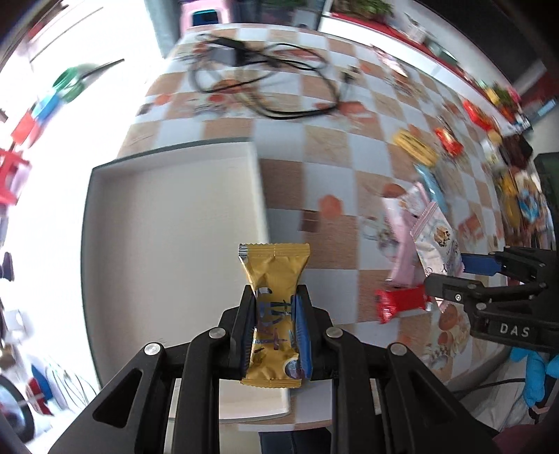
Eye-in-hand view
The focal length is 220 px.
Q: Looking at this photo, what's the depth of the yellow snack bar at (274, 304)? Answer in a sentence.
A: That's 10.5 cm.
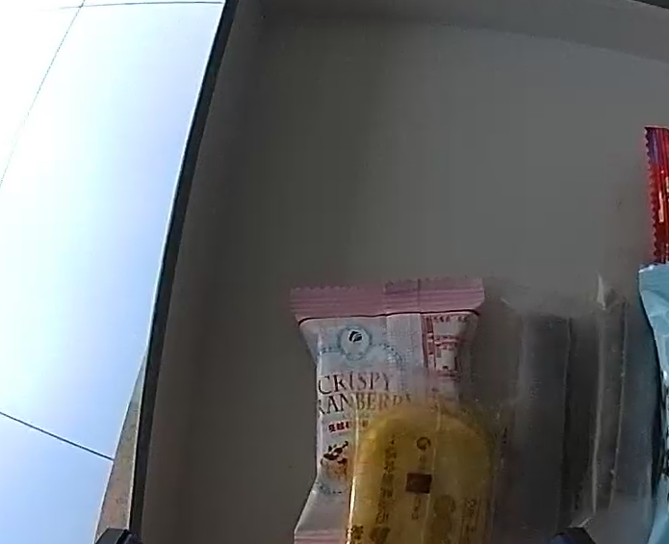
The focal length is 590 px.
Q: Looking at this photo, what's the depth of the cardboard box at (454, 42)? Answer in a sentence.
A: That's 19.8 cm.
